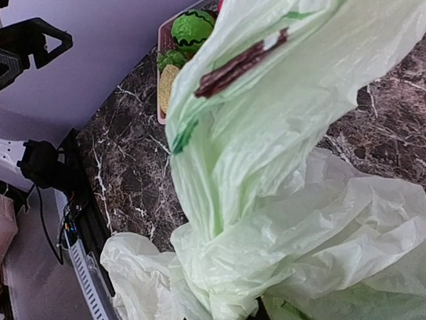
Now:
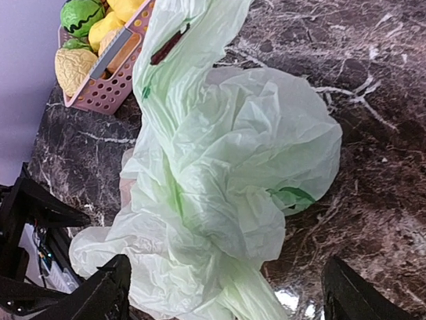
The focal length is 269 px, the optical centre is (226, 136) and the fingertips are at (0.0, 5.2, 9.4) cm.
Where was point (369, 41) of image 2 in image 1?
out of view
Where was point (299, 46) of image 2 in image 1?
[386, 165]
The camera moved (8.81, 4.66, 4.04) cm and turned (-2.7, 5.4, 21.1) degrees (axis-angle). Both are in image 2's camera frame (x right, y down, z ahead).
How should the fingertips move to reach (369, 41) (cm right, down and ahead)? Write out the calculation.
Match in image 1: out of view, so can't triangulate
Estimated depth ~ 22.0 cm
Right of the camera ~ 13.6 cm
Down from the camera ~ -9.0 cm
From the fingertips = (right, down, depth) - fingertips = (13.6, -9.0, 22.0) - (0.0, 5.2, 9.4) = (13.6, -14.2, 12.6) cm
Would the fingertips close on that exact spot? no
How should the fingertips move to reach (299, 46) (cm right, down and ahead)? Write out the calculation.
Match in image 1: (386, 165)
Lens distortion: too large to triangulate
Estimated depth ~ 25.9 cm
Right of the camera ~ 7.5 cm
Down from the camera ~ -9.2 cm
From the fingertips = (right, down, depth) - fingertips = (7.5, -9.2, 25.9) - (0.0, 5.2, 9.4) = (7.5, -14.4, 16.5) cm
Would the fingertips close on that exact spot? no
